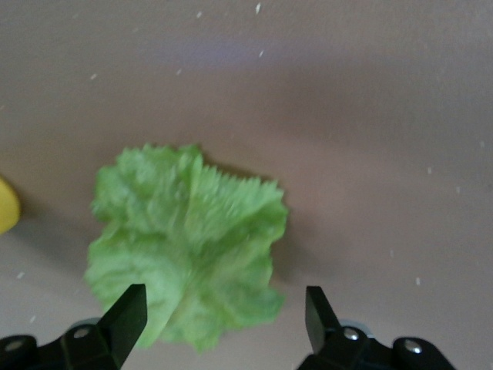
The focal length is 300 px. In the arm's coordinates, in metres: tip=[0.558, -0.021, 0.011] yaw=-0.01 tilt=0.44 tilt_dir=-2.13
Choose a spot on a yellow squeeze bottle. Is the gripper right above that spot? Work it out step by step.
Yellow squeeze bottle: pixel (9, 200)
Spot straight below the gripper: (231, 287)
Error right in the picture ≈ -0.145 m
Error up in the picture ≈ 0.036 m
Picture right, in the arm's axes = (cos(yaw), sin(yaw)) = (cos(-0.01), sin(-0.01)) = (1.000, -0.010)
Picture up, in the arm's axes = (-sin(yaw), cos(yaw)) = (0.010, 1.000)
Move = error right · picture right + error up · picture up = -0.145 · (1.000, -0.010) + 0.036 · (0.010, 1.000) = (-0.145, 0.037) m
Target = tip + move = (0.558, -0.021) + (-0.145, 0.037) = (0.413, 0.016) m
Distance to move = √((-0.145)² + 0.037²) = 0.150 m
Lined up (within 0.02 m)? 0.150 ≥ 0.02, so no
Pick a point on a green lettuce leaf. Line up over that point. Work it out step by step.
Green lettuce leaf: pixel (190, 231)
Spot straight below the gripper: (231, 287)
Error right in the picture ≈ -0.020 m
Error up in the picture ≈ 0.035 m
Picture right, in the arm's axes = (cos(yaw), sin(yaw)) = (cos(-0.01), sin(-0.01)) = (1.000, -0.010)
Picture up, in the arm's axes = (-sin(yaw), cos(yaw)) = (0.010, 1.000)
Move = error right · picture right + error up · picture up = -0.020 · (1.000, -0.010) + 0.035 · (0.010, 1.000) = (-0.020, 0.035) m
Target = tip + move = (0.558, -0.021) + (-0.020, 0.035) = (0.538, 0.014) m
Distance to move = √((-0.020)² + 0.035²) = 0.040 m
Already lined up (within 0.02 m)? 0.040 ≥ 0.02, so no
